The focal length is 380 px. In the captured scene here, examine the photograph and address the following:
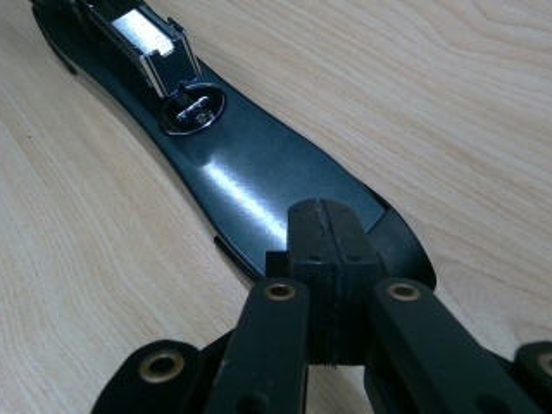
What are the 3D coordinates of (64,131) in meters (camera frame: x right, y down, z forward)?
(-0.098, -0.035, 0.176)

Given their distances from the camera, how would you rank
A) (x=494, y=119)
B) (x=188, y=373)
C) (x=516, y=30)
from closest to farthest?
(x=188, y=373) → (x=494, y=119) → (x=516, y=30)

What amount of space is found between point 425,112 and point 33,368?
17.0cm

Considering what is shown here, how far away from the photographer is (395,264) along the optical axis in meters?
0.094

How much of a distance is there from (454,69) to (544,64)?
37 mm

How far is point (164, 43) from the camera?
0.417ft

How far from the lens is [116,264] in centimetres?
13.8

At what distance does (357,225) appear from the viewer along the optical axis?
8.6cm

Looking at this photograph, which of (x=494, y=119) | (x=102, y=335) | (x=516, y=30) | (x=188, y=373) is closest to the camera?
(x=188, y=373)

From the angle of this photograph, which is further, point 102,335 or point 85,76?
point 85,76

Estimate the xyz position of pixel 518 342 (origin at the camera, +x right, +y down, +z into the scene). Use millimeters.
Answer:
(71, 40, 107)

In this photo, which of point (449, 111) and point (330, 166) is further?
point (449, 111)

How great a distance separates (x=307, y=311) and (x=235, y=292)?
0.225 ft

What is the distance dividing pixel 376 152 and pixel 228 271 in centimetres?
7.3

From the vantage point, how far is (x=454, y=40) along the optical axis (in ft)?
0.560

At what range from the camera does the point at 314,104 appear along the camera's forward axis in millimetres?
163

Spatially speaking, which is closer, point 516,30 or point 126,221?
point 126,221

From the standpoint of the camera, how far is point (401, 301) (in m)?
0.064

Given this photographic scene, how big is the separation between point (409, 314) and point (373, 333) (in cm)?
1.0

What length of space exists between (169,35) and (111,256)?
0.269 ft

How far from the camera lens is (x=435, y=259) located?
12.3 centimetres

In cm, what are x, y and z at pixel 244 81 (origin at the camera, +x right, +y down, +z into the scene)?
(-1.5, -5.9, 17.6)

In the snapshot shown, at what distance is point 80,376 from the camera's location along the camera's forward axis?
12.0cm
